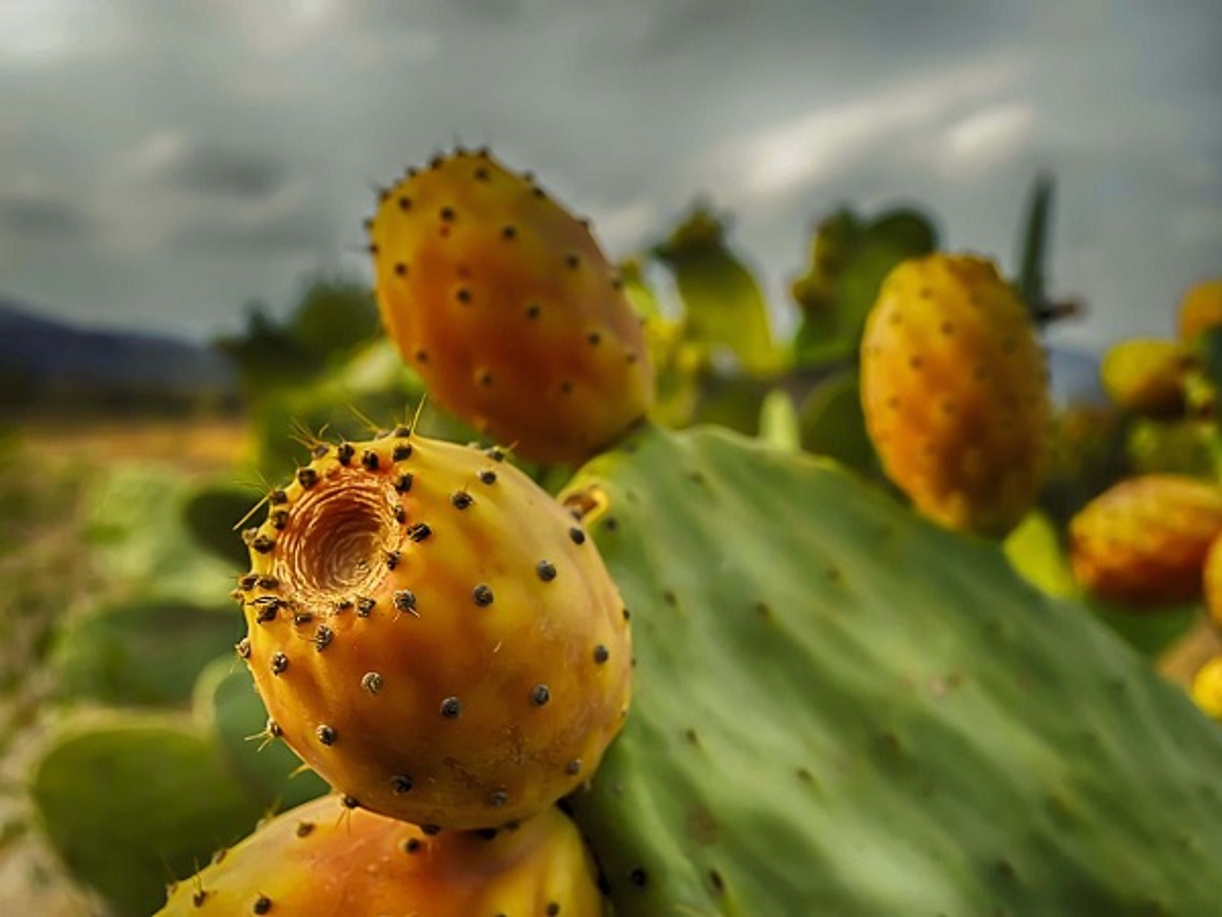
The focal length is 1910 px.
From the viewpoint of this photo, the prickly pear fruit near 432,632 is twenty-seven centimetres away.
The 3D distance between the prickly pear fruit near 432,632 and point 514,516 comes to two centimetres.
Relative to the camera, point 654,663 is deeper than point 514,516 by five centimetres.
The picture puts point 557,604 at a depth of twenty-eight centimetres.
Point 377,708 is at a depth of twenty-seven centimetres.
